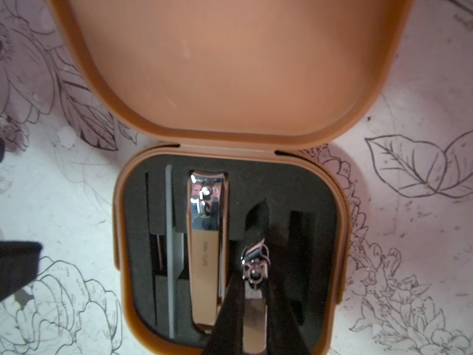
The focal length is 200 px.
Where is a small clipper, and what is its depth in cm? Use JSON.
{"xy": [207, 214], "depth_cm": 9.2}
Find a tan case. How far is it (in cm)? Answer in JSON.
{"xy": [239, 75], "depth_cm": 7.6}
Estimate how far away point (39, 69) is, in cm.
11.2
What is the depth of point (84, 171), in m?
0.118
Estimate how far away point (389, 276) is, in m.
0.106
